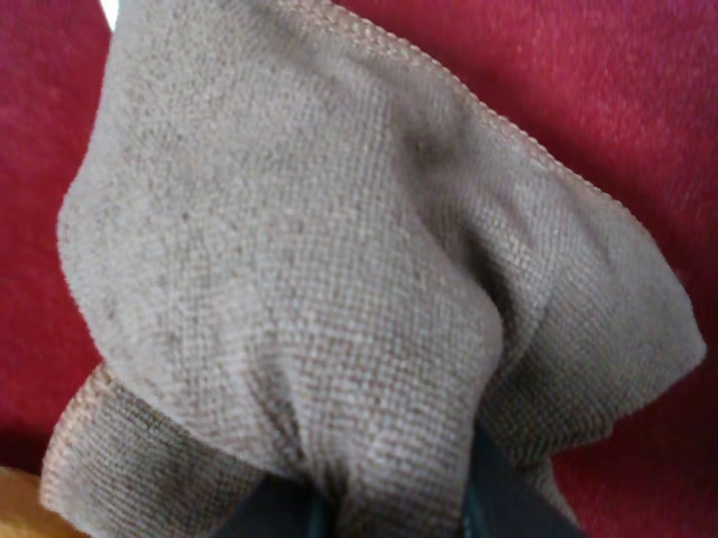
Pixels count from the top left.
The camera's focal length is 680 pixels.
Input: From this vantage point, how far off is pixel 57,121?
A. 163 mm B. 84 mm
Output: A.
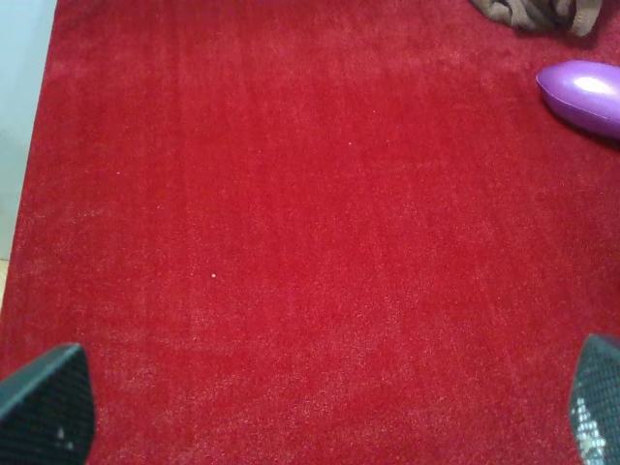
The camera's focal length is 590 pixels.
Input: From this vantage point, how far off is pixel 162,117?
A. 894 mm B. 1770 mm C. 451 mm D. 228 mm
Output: C.
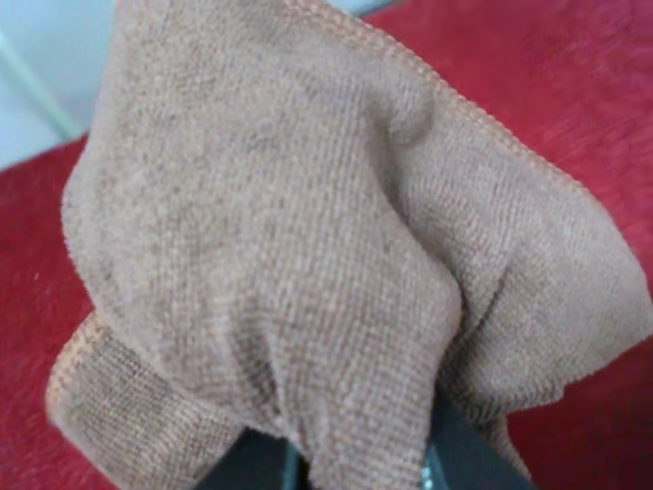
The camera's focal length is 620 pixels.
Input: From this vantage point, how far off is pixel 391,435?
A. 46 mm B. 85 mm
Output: B.
